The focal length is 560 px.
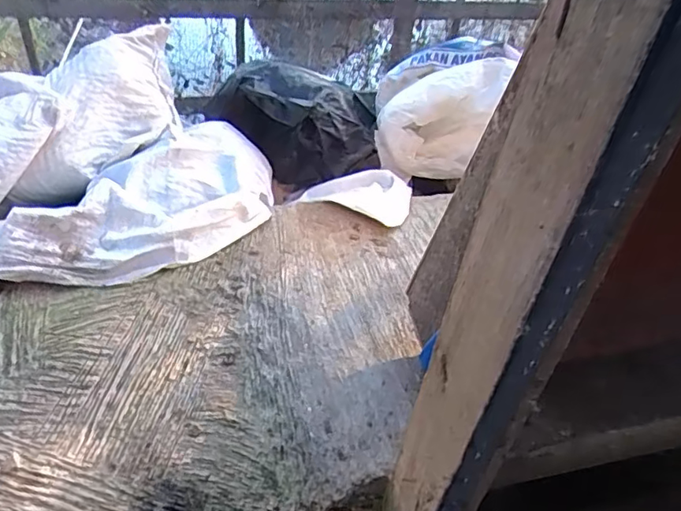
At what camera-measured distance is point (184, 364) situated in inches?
42.04

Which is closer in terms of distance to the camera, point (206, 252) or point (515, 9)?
point (206, 252)

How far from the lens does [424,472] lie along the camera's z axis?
73.8cm

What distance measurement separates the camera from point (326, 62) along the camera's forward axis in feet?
7.749

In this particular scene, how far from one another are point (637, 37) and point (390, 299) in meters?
0.856

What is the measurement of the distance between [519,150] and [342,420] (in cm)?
61.9

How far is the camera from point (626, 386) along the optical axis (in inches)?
40.16

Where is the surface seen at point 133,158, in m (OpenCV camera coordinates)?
(-0.485, -0.228, 1.300)

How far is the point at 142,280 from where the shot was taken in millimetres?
1177

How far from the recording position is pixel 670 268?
134.6cm

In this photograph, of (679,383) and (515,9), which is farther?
(515,9)

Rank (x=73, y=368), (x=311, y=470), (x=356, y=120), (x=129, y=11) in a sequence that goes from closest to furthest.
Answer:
1. (x=311, y=470)
2. (x=73, y=368)
3. (x=356, y=120)
4. (x=129, y=11)

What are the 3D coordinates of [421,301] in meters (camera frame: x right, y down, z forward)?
(0.143, 0.082, 1.002)

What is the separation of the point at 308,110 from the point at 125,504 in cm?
104.8

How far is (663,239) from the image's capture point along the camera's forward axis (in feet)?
4.484

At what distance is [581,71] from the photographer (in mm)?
402

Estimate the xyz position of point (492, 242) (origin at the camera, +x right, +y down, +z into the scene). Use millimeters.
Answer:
(142, -12, 535)

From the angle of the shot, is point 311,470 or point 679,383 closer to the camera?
point 311,470

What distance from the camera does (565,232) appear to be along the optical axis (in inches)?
16.94

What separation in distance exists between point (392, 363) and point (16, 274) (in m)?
0.783

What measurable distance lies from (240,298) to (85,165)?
51.5 cm

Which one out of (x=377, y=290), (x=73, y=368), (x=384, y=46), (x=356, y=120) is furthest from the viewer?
(x=384, y=46)

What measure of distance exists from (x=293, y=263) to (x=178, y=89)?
102.1cm
